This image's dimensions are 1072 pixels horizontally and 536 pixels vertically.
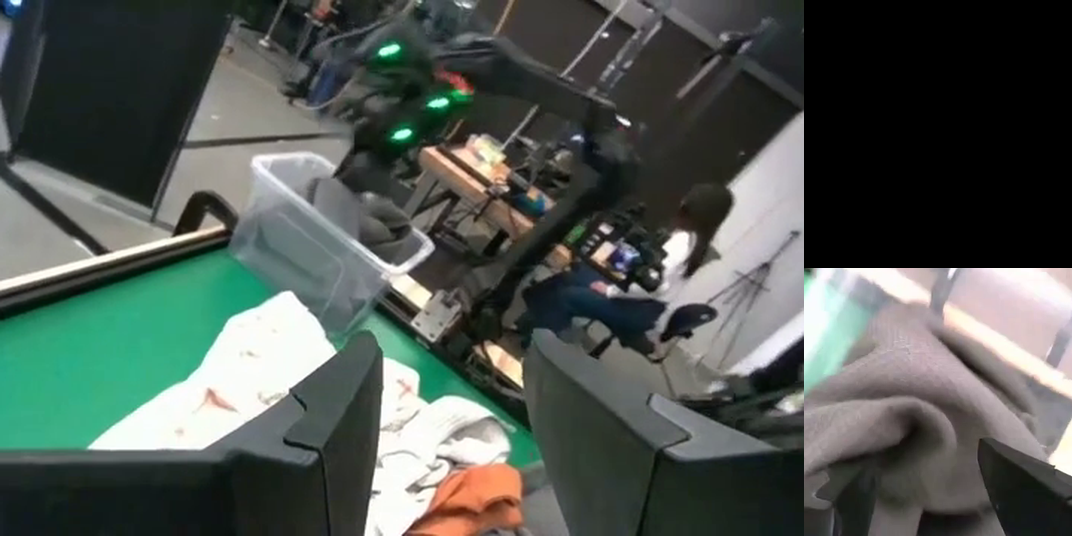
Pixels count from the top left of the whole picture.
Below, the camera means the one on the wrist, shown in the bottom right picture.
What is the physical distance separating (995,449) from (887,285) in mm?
226

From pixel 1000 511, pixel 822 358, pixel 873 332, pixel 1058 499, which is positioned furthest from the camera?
pixel 822 358

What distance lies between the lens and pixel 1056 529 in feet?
0.21

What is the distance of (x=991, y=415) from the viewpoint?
13.1cm

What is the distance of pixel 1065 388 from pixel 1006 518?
263 millimetres

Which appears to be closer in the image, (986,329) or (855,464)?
(855,464)

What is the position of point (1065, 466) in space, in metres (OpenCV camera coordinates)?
(0.147, 0.076, 0.315)

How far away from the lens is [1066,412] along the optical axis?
0.31m

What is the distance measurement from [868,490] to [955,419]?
0.06 m

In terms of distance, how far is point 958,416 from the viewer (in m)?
0.13

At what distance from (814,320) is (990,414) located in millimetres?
207

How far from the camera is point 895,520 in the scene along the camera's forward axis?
127 millimetres

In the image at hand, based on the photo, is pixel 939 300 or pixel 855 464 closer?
pixel 855 464

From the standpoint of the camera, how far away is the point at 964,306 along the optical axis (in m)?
0.28

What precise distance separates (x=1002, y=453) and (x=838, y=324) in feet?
0.73

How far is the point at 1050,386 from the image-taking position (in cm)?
30.8

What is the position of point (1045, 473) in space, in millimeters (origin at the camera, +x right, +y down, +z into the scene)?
(30, 20, 76)

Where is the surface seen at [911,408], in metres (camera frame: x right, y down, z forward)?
(-0.012, 0.003, 0.113)

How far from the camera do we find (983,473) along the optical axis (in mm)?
111

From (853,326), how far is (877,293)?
4.2cm

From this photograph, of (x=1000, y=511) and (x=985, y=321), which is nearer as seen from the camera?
(x=1000, y=511)

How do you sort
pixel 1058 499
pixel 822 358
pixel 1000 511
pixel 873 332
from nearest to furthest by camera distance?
1. pixel 1058 499
2. pixel 1000 511
3. pixel 873 332
4. pixel 822 358

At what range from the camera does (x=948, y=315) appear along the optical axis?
27.9cm
